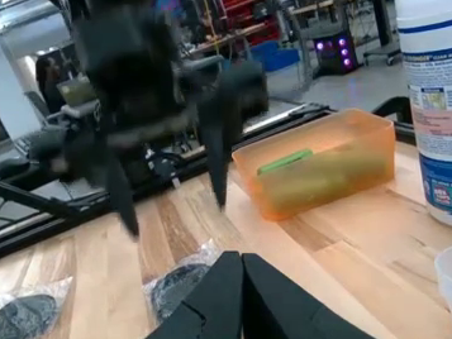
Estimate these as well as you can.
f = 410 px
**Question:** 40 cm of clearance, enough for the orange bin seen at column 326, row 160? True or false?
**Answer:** True

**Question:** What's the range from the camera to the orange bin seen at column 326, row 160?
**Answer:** 47.5 cm

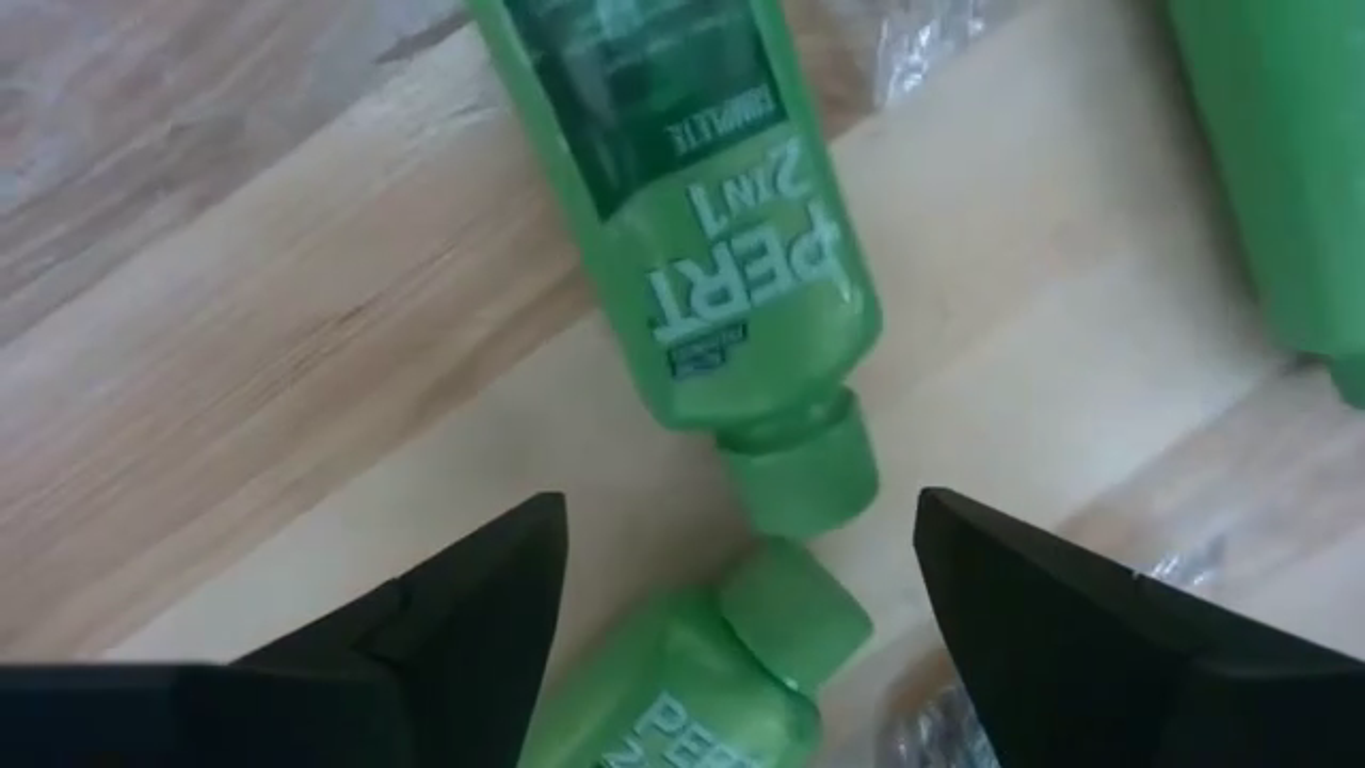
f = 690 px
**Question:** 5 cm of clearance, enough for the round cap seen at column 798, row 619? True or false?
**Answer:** True

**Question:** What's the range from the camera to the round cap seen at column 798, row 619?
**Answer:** 10.8 cm

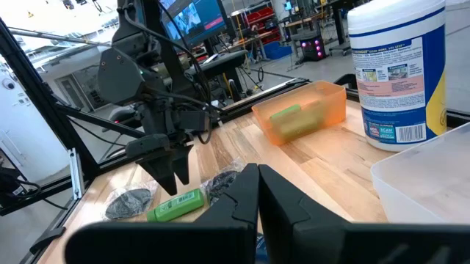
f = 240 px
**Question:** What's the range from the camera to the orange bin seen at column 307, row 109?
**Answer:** 47.4 cm

